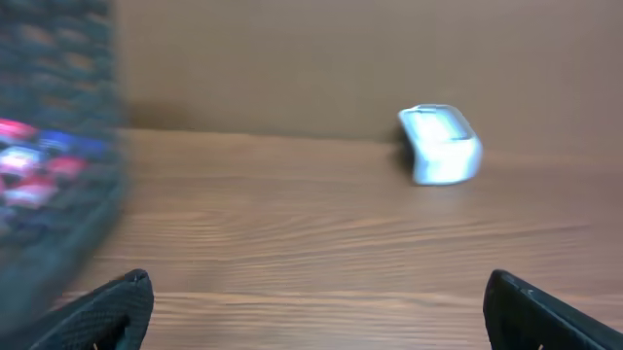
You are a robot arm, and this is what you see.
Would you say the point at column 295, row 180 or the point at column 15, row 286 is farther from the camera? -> the point at column 295, row 180
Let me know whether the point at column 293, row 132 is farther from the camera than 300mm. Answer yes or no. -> yes
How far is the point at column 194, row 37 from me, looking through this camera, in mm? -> 537mm
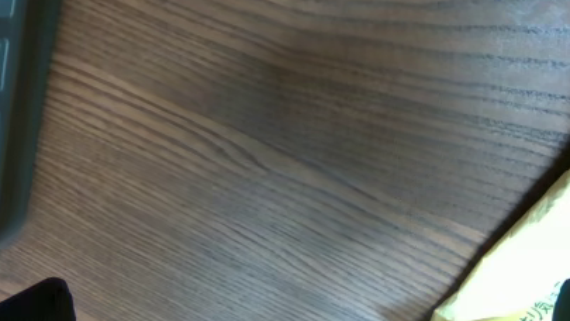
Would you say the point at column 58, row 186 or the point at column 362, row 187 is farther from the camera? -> the point at column 58, row 186
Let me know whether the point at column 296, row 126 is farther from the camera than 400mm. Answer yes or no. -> no
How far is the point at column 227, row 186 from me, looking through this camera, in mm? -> 259mm
